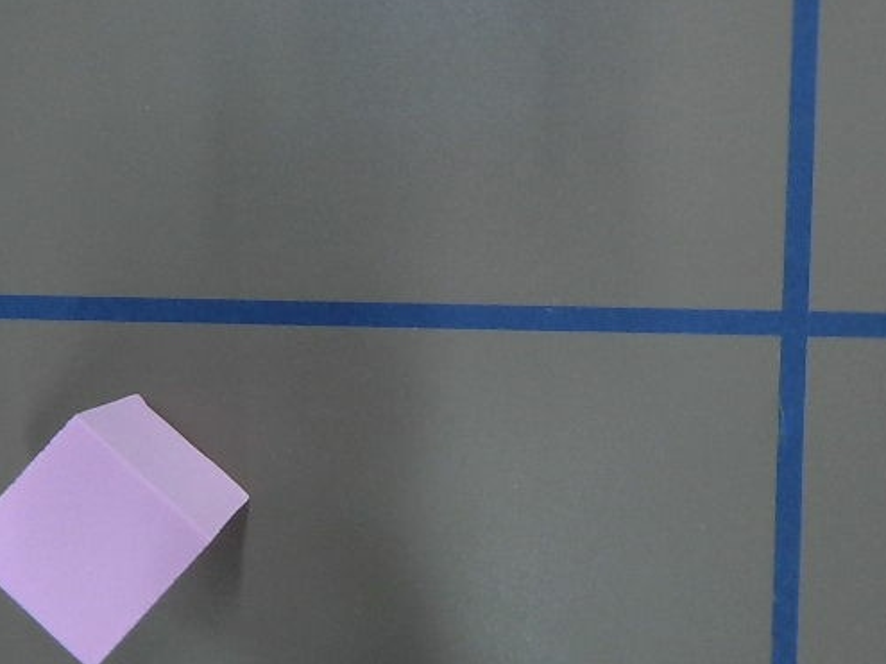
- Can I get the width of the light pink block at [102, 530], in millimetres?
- 61 mm.
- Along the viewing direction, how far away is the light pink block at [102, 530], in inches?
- 10.5 in.
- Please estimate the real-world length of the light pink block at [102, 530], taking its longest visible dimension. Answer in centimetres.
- 8.5 cm.
